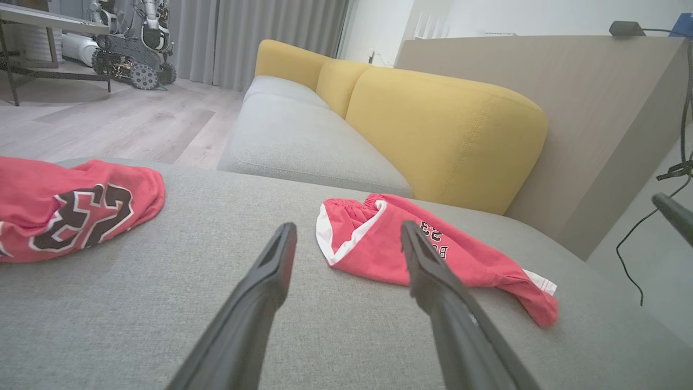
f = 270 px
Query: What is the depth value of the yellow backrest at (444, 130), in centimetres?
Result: 79 centimetres
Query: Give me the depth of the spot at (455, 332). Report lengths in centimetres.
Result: 6 centimetres
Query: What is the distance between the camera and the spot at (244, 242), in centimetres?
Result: 31 centimetres
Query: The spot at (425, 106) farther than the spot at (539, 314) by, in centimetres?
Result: 57 centimetres
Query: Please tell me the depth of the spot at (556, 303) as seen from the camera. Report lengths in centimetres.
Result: 35 centimetres
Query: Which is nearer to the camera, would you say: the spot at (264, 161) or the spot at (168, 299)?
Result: The spot at (168, 299)
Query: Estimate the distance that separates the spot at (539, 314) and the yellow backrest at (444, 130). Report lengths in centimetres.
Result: 59 centimetres
